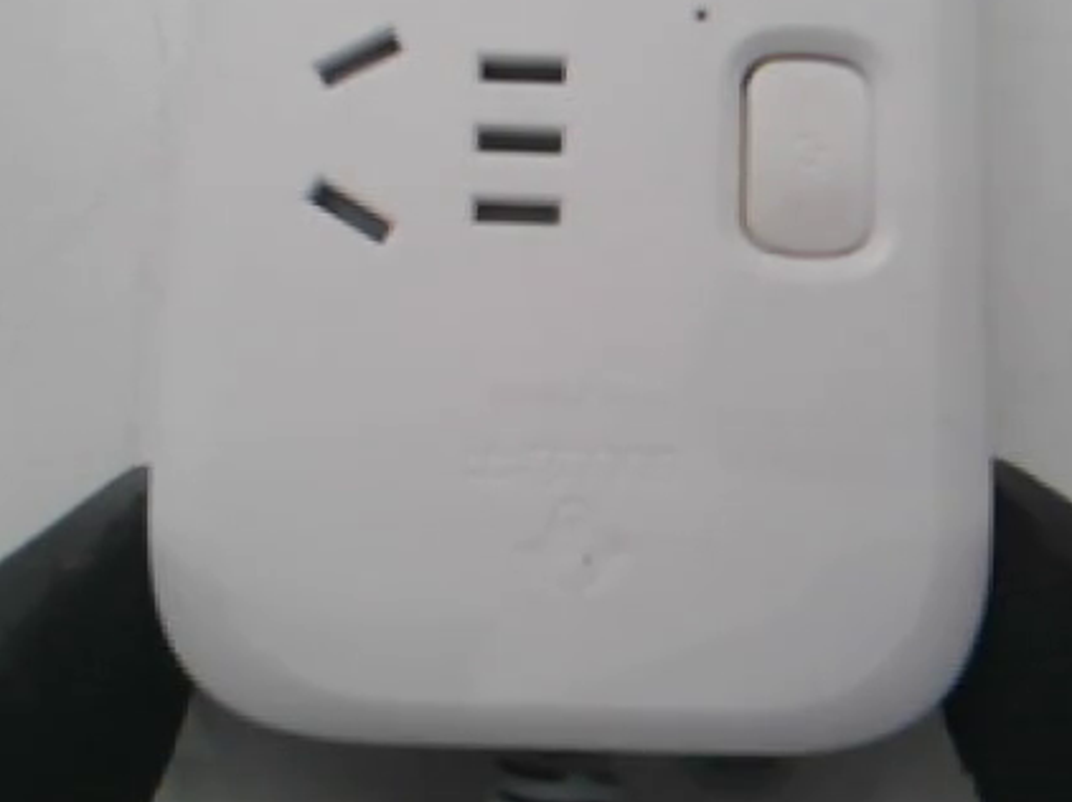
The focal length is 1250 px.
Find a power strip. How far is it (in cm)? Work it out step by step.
Position in the image: (575, 354)
Endpoints: (186, 236), (976, 236)
Size in pixels = 976 - 186 = 790 px
True size ~ 6.7 cm
Depth = focal length * true size / size in pixels = 1250 * 6.7 / 790 = 10.6 cm
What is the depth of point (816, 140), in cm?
10.8
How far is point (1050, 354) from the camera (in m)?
0.136
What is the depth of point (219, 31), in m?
0.107
